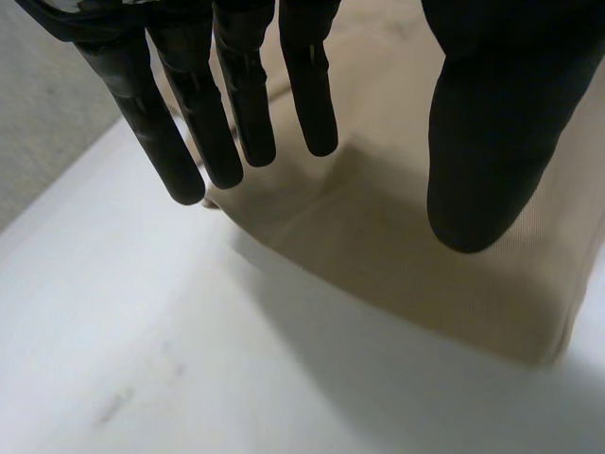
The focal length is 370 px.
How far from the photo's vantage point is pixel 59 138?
0.631 meters

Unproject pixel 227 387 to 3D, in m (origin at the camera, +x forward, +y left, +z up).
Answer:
(0.185, 0.038, -0.079)

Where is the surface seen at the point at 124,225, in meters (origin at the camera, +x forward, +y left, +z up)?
(0.361, 0.175, 0.004)

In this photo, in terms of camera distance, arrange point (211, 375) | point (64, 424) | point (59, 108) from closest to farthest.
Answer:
point (211, 375) < point (64, 424) < point (59, 108)

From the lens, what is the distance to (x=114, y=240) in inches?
13.80

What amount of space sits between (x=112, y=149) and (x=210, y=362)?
1.529 feet

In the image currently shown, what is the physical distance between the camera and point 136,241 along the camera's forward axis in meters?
0.326

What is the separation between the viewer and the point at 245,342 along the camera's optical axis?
0.658 ft

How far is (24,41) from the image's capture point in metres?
0.561

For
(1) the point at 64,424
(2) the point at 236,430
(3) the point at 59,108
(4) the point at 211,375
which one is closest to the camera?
(2) the point at 236,430

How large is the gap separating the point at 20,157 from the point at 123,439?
60.4cm

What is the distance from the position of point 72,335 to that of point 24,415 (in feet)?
0.188

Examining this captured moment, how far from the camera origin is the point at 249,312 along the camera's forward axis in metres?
0.212

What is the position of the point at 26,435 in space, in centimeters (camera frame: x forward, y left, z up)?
(24.0, 18.0, -13.4)

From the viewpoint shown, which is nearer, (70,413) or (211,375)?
(211,375)

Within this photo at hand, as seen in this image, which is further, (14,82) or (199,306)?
(14,82)

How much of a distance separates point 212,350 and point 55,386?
140 mm

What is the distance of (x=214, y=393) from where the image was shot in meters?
0.187

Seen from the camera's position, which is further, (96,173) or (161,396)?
(96,173)

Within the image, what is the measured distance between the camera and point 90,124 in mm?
648

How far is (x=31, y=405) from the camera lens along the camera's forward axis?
10.10 inches

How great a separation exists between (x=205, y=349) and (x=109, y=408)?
0.235 feet

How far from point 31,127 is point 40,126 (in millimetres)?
12
